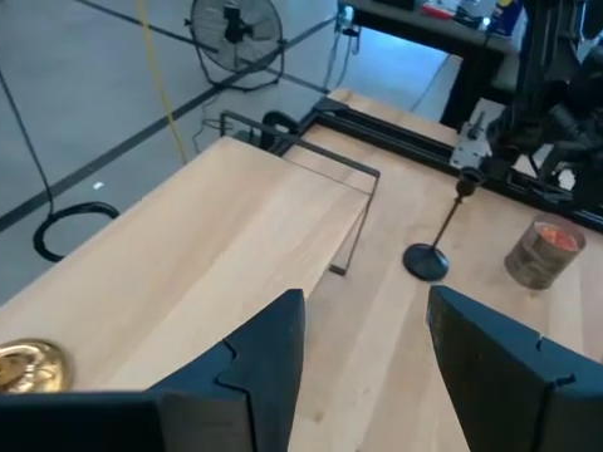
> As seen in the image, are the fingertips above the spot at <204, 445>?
yes
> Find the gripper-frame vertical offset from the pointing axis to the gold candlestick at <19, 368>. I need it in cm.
down: 11.8
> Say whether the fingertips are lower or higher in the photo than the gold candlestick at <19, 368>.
higher
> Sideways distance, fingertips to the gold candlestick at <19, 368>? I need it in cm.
left: 21.0
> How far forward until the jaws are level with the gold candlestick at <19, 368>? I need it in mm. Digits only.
118
